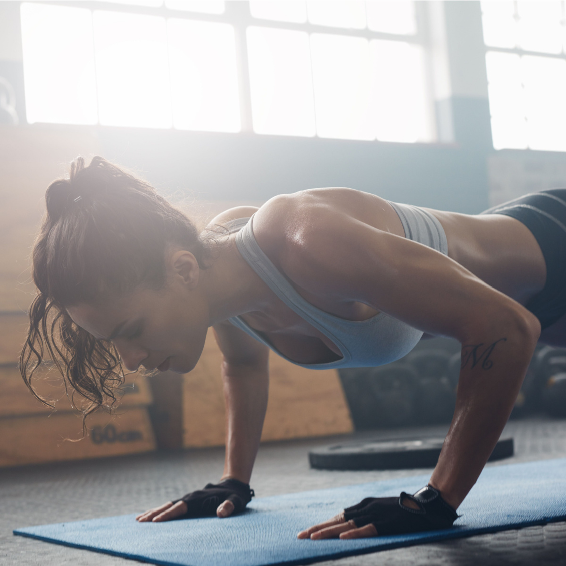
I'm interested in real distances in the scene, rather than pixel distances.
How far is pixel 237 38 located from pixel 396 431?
2.80 metres

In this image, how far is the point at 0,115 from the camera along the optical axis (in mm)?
3486

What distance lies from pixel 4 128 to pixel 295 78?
210 centimetres

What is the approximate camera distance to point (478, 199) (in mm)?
4867

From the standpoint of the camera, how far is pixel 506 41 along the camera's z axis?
532 cm

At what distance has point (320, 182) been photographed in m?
4.39

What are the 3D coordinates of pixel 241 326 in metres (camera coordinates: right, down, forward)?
(-0.09, 0.09, 1.38)

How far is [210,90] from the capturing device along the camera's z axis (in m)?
4.38

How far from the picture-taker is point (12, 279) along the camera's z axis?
320cm

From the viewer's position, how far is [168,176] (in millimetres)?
3955

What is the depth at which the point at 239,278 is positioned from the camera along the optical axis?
1185mm

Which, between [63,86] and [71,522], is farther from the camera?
[63,86]

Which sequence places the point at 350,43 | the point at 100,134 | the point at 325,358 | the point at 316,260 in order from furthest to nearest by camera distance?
the point at 350,43
the point at 100,134
the point at 325,358
the point at 316,260

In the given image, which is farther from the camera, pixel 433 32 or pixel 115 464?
pixel 433 32

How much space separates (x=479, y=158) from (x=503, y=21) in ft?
4.21

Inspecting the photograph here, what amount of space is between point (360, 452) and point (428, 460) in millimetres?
233

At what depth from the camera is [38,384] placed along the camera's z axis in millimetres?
3209

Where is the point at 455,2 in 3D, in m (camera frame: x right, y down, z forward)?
(1.32, -2.14, 5.02)

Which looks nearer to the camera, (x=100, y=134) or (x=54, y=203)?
(x=54, y=203)

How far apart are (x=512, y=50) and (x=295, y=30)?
189cm

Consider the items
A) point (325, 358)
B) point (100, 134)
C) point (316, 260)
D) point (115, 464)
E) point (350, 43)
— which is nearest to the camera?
point (316, 260)

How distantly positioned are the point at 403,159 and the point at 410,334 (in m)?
3.57

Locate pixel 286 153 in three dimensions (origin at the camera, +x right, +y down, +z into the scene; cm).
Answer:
(2, -86, 434)
